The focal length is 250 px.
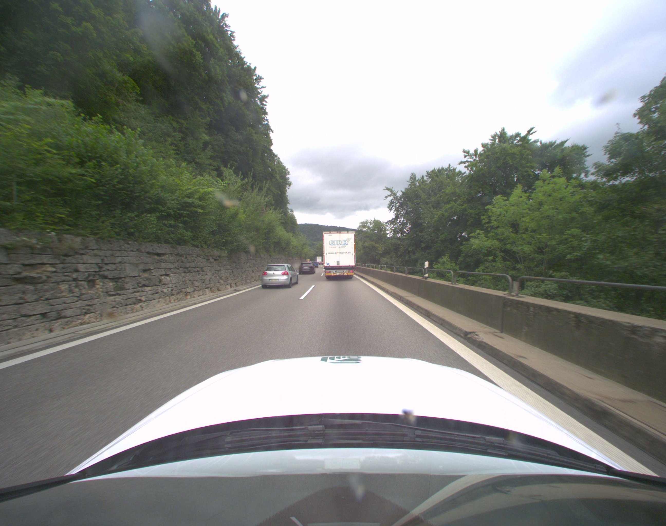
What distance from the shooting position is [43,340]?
4963 millimetres

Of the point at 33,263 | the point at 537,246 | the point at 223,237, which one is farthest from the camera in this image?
the point at 537,246

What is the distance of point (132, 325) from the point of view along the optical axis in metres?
6.26

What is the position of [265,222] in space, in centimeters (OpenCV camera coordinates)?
(-581, -311, 2003)

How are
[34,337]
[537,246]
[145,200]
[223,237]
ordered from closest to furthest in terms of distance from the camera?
1. [34,337]
2. [145,200]
3. [223,237]
4. [537,246]

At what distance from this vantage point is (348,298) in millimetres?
10338

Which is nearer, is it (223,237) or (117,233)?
(117,233)

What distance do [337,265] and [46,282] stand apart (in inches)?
599

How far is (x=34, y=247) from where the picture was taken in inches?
216

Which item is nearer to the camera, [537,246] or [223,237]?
[223,237]

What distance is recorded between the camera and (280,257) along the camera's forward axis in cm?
3061

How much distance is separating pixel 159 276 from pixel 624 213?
15.8 metres

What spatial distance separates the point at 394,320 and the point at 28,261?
8.26 meters

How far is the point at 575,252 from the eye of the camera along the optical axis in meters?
8.74

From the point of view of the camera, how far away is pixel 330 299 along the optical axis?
10194 millimetres

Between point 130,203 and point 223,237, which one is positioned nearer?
point 130,203

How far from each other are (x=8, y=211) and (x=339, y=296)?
374 inches

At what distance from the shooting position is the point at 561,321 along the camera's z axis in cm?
352

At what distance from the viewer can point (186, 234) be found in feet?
36.5

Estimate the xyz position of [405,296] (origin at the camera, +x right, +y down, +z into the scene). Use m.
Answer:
(2.64, 1.35, 9.68)

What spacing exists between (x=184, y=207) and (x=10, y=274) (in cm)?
673

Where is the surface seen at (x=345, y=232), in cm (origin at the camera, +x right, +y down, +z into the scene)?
(58, -222, 1934)

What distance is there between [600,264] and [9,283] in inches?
539
